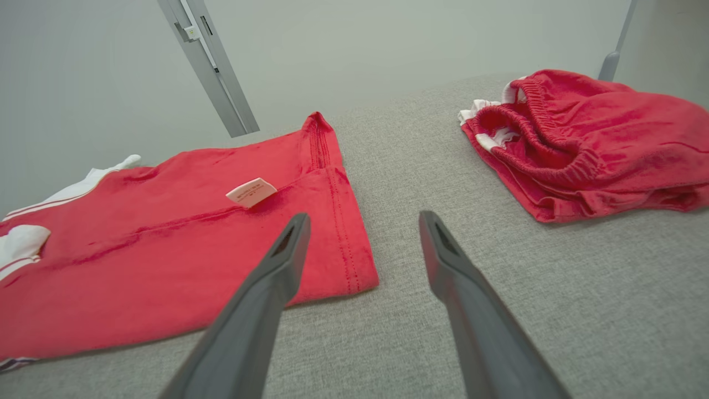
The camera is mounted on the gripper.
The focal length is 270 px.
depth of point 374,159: 0.259 m
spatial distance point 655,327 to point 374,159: 0.210 m
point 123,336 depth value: 0.162 m
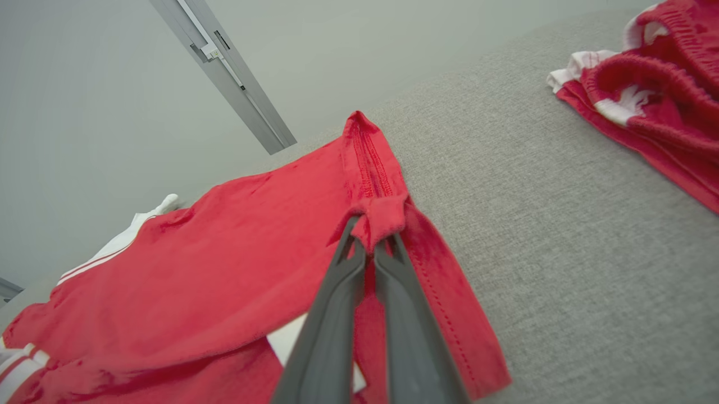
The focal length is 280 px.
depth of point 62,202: 0.665 m
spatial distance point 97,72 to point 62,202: 0.389 m
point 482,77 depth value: 0.267 m
